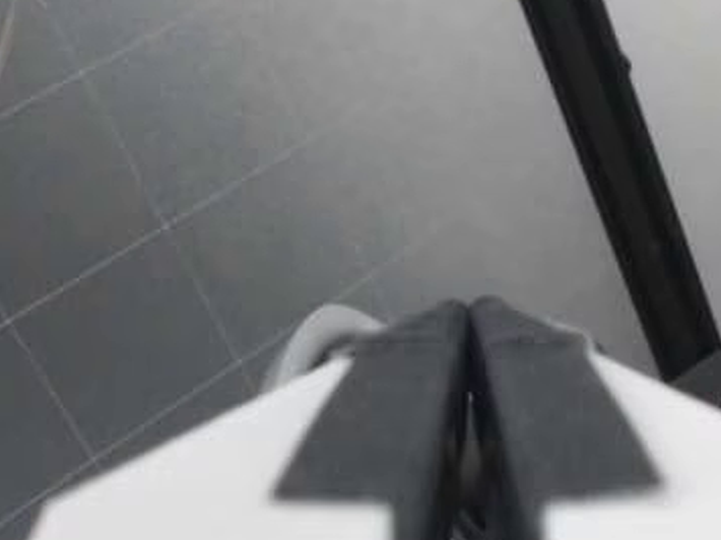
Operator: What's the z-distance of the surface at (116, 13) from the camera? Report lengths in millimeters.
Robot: 353 millimeters
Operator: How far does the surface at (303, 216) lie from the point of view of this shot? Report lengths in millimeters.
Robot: 389 millimeters
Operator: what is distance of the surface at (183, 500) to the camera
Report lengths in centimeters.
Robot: 7.1 centimeters
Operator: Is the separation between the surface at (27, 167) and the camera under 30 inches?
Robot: yep
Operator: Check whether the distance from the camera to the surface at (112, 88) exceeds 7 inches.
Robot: yep
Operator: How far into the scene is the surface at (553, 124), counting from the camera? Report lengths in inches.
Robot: 17.1 inches
